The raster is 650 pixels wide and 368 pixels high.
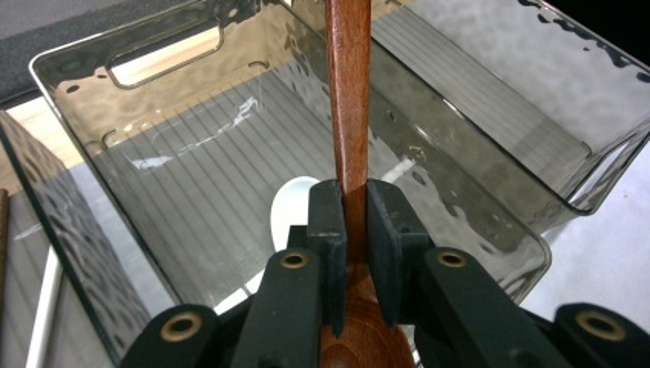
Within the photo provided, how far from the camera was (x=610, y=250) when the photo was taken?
0.254m

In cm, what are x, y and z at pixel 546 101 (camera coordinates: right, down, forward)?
(20.6, -7.6, 30.4)

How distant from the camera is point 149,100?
24.9cm

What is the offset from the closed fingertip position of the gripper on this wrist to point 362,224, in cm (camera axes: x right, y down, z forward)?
(0.0, 0.5, -1.9)

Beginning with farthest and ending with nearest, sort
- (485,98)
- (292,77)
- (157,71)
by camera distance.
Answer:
(485,98), (292,77), (157,71)

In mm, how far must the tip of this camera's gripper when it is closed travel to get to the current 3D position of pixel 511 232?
109

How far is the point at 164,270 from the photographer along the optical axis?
0.208m

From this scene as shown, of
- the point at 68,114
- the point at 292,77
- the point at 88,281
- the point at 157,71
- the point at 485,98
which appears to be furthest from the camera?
the point at 485,98

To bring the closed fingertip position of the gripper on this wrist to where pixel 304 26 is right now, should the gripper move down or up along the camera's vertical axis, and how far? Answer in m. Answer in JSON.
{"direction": "up", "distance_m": 0.115}

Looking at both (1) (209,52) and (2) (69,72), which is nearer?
(2) (69,72)

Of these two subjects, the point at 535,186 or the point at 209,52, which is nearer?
the point at 535,186

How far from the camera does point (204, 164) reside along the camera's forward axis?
24.6 cm

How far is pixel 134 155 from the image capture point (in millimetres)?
243

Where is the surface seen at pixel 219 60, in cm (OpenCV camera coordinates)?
(-8.4, -10.0, 26.8)

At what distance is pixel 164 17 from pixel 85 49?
5.1 cm

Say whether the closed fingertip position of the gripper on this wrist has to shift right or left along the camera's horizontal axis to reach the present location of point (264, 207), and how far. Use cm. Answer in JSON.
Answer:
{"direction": "left", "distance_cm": 5.2}

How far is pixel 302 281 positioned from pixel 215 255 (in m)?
0.171

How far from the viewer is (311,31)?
0.738ft

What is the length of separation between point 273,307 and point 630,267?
31.2cm

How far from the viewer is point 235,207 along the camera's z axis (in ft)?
0.766

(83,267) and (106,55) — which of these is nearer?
(83,267)

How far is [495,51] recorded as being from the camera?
1.032 feet

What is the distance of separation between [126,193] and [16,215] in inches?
2.64

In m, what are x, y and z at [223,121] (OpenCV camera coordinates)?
(-0.080, -0.050, 0.266)

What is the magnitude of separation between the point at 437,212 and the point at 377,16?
23.2 cm

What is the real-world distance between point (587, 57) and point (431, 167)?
18.0 cm

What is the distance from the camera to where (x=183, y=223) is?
0.736 feet
